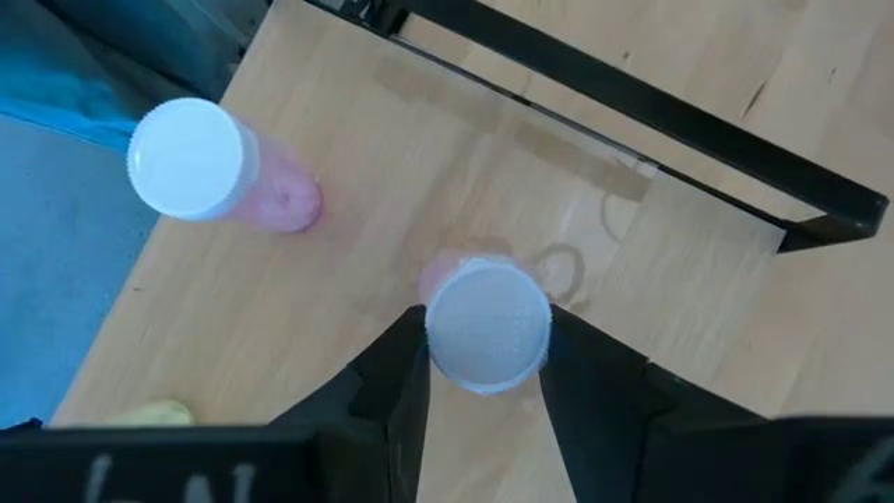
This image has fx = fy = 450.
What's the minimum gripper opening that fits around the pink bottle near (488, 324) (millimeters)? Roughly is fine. 25
